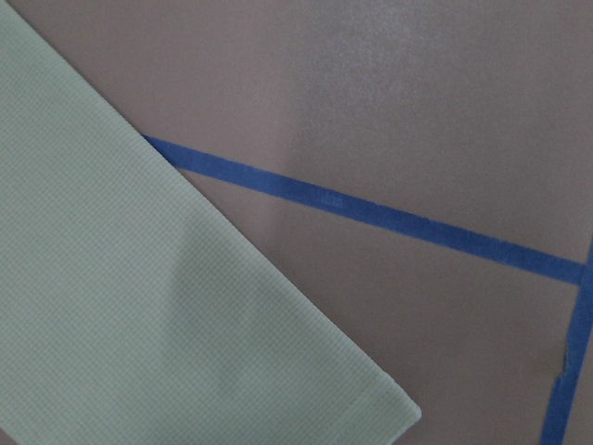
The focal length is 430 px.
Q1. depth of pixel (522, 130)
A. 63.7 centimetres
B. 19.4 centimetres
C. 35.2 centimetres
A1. B

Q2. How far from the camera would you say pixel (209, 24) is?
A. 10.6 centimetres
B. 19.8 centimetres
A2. B

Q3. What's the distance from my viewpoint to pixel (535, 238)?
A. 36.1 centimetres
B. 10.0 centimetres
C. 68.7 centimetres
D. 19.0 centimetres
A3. D

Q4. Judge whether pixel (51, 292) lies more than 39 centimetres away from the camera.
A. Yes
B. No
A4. B

